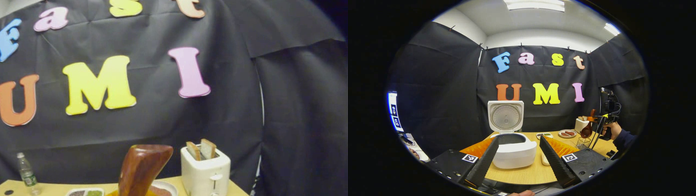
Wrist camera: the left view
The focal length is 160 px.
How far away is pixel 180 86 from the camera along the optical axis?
31.40 inches

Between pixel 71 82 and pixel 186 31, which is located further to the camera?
pixel 186 31

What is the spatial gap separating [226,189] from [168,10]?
1.073m

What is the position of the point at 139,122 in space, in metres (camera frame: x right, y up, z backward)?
(-0.159, -0.130, -0.729)

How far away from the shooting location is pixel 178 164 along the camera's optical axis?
0.747 metres

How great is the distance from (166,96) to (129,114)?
7.83 inches

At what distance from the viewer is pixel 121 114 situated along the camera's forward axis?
721mm

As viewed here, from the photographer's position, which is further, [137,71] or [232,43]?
[232,43]

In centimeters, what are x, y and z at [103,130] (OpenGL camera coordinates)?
(-32.7, -16.6, -68.5)

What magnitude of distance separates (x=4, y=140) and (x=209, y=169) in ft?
3.247

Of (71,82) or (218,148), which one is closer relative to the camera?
(71,82)

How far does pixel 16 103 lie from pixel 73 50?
451 mm

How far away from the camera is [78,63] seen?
2.337 ft

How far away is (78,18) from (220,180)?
1.120m

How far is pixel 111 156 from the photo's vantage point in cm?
66.6

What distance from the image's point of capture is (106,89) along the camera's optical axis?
731mm

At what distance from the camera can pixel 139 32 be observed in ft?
2.709

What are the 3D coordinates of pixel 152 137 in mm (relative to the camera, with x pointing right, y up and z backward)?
(-100, -207, -729)

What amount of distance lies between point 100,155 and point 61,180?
29.2 cm

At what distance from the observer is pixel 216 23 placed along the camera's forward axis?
935 millimetres

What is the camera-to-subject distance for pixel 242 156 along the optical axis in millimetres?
844
